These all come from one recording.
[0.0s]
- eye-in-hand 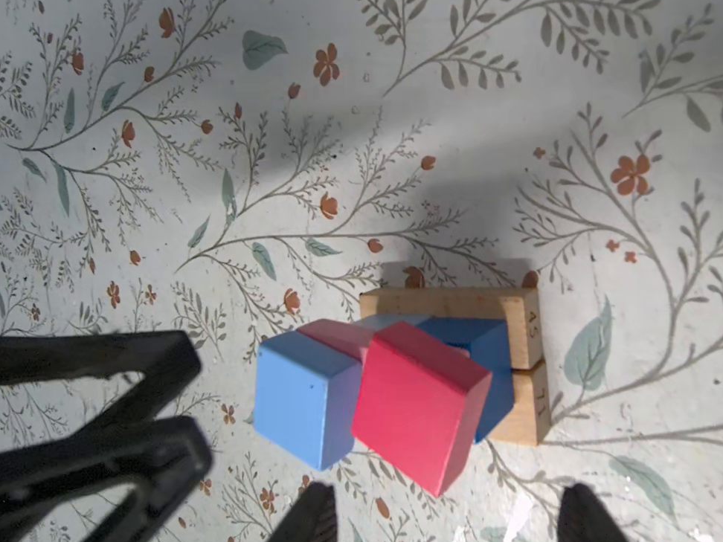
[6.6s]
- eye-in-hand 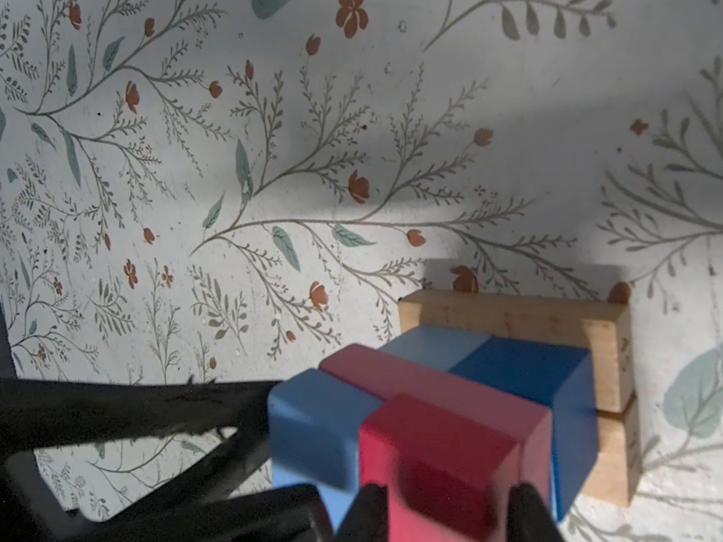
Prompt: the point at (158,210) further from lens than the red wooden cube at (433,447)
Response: Yes.

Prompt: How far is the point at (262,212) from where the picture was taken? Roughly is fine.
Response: 24 centimeters.

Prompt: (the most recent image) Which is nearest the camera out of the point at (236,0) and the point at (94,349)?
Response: The point at (236,0).

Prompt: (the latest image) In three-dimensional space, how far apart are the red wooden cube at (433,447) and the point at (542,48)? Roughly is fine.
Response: 11 centimeters.

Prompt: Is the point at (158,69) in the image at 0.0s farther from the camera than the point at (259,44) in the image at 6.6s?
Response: Yes.

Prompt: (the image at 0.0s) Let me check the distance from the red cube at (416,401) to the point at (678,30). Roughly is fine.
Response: 13 centimeters.

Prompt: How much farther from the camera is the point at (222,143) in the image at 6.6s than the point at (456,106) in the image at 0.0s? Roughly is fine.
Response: 6 centimeters.

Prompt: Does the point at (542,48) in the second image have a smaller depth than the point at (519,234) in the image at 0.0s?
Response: Yes.

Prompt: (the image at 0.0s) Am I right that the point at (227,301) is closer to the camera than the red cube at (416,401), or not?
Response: No.

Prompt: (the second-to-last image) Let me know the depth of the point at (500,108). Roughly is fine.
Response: 18 centimeters.

